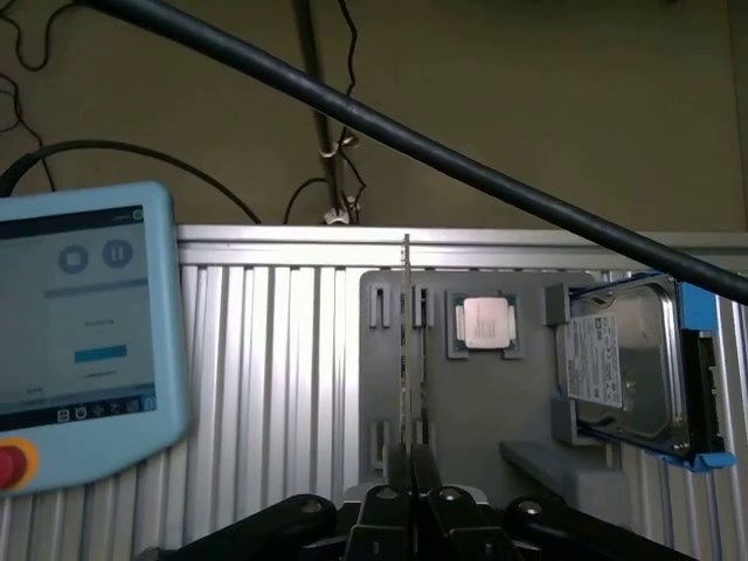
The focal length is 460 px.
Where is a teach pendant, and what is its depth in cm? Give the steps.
Pixel: (81, 327)
Edges: (94, 188), (94, 479)
Size in the image = 479 - 188 = 291 px
Physical size: about 22.4 cm
Distance from the camera = focal length * physical size / size in the image = 460 * 22.4 / 291 = 35.4 cm
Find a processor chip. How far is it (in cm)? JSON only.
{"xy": [489, 323], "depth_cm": 38.0}
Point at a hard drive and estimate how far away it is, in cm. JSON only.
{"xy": [618, 362], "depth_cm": 29.6}
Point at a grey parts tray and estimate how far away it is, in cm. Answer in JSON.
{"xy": [468, 399], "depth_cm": 38.3}
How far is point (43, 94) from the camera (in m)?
1.329
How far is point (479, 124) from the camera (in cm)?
135.2
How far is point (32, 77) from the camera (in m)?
1.339
